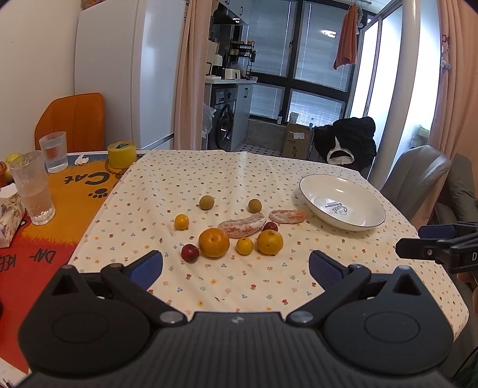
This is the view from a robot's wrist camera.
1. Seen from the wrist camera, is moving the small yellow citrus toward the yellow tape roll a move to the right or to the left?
left
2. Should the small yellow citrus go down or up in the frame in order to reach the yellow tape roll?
up
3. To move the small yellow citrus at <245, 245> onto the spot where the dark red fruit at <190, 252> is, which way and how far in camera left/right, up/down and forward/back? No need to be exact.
left by 3 in, down by 0 in and back by 1 in
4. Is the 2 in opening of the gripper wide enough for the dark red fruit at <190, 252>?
yes
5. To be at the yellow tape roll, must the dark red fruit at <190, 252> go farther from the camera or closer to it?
farther
